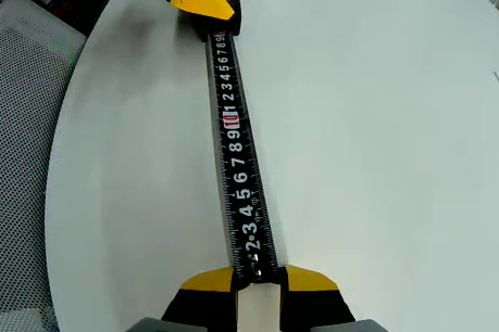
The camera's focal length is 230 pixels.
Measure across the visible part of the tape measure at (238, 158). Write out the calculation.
Real span ≈ 2.3 cm
Opposite edges: (217, 162), (256, 155)
Span in the image = √((256 - 217)² + (162 - 155)²) = 40 px
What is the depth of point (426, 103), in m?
0.164
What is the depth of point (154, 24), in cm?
21.4
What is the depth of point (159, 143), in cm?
16.0
